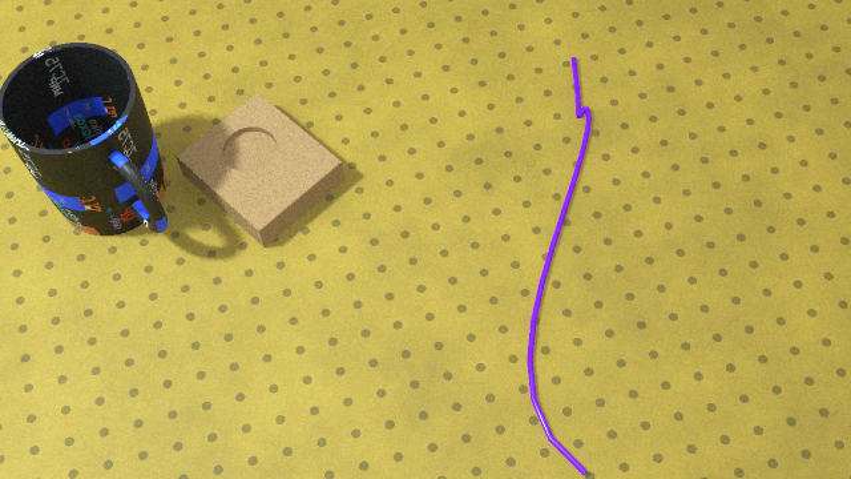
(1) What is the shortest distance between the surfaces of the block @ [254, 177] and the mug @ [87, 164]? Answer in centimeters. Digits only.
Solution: 1.0
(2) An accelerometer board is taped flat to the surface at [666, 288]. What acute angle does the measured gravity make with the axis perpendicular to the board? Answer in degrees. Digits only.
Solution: 0
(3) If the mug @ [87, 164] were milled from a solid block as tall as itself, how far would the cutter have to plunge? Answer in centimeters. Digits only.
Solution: 10.3
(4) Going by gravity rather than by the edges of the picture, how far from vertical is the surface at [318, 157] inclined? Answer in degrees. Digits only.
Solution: 90
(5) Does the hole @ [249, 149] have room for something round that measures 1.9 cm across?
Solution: yes
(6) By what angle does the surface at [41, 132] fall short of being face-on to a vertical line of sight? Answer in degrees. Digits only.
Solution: 87
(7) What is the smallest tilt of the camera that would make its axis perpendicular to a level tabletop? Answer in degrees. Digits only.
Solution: 30
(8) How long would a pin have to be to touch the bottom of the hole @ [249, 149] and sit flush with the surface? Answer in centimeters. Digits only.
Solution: 0.5
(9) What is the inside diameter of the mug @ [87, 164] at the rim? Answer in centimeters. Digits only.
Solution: 7.9
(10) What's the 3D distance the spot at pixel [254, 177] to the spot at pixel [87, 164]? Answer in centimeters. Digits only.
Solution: 11.6
